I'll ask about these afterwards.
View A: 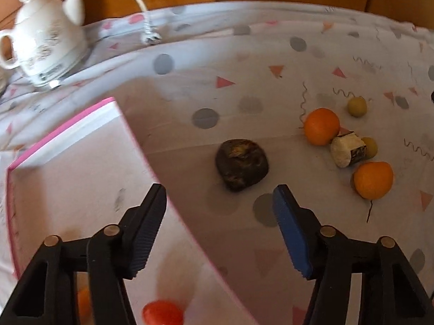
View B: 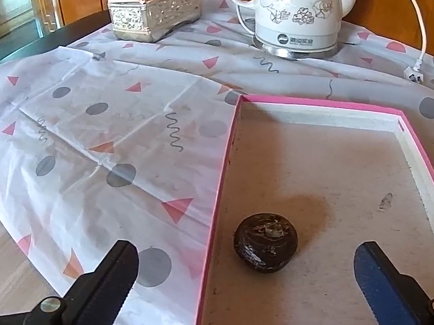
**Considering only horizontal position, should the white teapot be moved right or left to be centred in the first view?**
right

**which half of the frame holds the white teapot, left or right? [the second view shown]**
right

